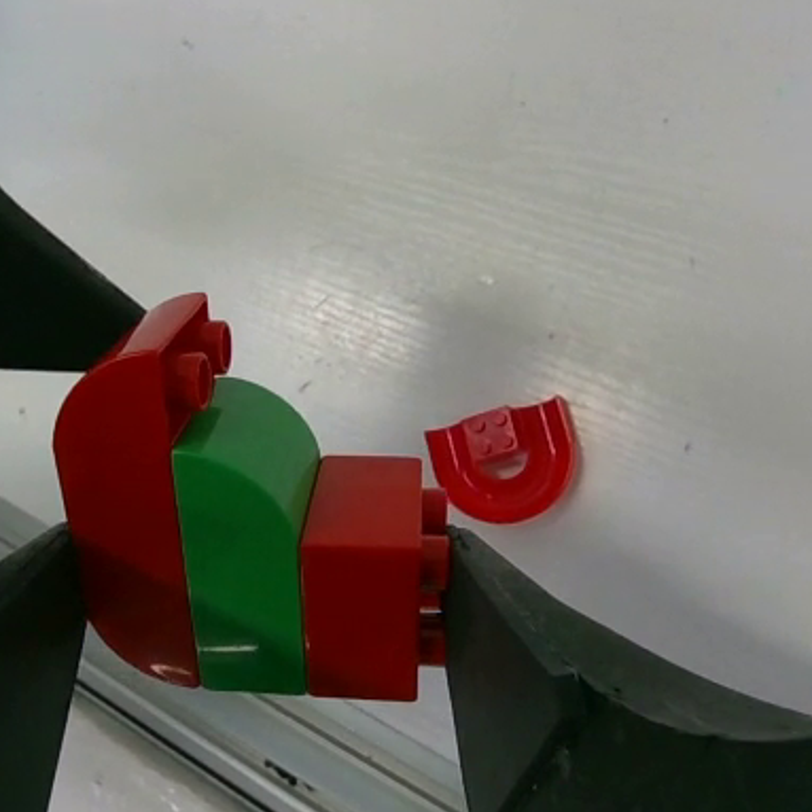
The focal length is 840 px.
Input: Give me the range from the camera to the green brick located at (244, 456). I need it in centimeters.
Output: about 12.9 cm
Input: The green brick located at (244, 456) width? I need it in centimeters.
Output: about 1.8 cm
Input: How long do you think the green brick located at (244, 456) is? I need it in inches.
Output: about 2.1 in
